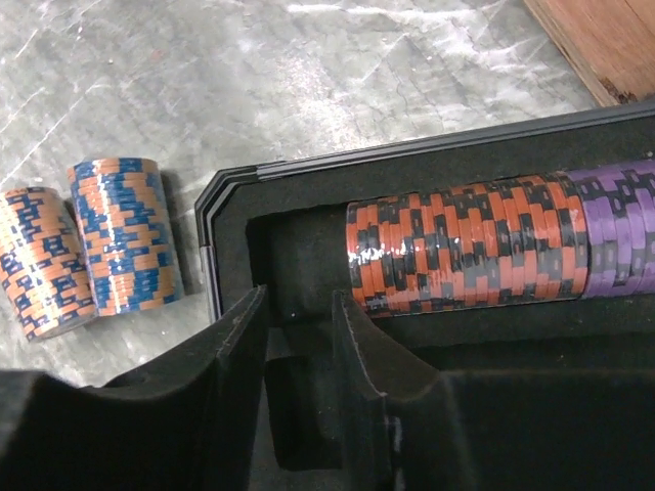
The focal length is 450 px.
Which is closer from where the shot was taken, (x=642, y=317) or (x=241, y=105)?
(x=642, y=317)

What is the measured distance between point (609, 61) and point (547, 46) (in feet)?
0.083

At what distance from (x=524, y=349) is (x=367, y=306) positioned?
0.194 ft

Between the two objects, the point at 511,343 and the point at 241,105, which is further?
the point at 241,105

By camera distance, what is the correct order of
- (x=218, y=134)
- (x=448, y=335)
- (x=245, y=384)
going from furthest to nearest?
(x=218, y=134)
(x=448, y=335)
(x=245, y=384)

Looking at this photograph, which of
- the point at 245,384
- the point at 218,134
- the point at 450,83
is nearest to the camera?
the point at 245,384

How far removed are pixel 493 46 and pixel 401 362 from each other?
0.159 metres

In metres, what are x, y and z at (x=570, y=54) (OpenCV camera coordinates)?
(0.097, -0.076, 0.177)

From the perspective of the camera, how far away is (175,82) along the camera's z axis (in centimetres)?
21.9

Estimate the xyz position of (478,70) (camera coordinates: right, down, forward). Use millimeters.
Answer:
(64, -75, 190)

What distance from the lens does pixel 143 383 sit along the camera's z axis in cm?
7.0

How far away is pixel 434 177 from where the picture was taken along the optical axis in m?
0.145

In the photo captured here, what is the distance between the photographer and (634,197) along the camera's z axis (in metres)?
0.121

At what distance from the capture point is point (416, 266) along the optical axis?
0.133 metres

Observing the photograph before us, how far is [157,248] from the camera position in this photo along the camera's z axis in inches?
7.67

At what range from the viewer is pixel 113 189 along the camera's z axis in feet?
0.617

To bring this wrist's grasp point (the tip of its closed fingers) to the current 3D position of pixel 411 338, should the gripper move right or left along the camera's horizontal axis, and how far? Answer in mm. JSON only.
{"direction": "right", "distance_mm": 37}

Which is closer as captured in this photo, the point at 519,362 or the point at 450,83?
the point at 519,362

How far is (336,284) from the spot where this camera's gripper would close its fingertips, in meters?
0.028

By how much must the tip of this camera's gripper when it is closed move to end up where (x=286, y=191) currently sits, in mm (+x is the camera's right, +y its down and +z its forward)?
(-5, -37, 7)

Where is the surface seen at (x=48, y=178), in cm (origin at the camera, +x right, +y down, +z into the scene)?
(-15.3, -3.7, 23.7)

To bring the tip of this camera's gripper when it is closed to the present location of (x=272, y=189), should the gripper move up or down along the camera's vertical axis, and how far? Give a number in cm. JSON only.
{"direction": "up", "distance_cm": 3.8}

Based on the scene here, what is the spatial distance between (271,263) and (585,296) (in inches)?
4.22

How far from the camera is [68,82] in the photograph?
232mm

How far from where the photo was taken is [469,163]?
142 millimetres

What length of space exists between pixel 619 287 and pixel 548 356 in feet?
0.121

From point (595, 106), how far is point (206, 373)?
18.5cm
